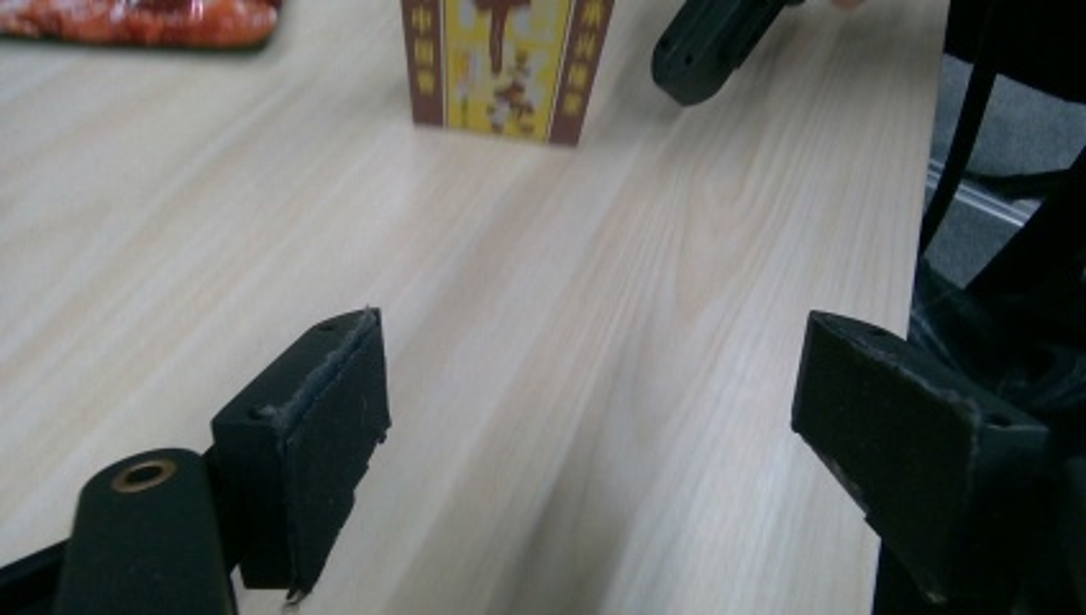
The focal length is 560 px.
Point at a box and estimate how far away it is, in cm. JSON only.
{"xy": [503, 55], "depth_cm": 16.8}
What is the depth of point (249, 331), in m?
0.150
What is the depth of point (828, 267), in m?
0.188
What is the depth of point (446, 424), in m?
0.145
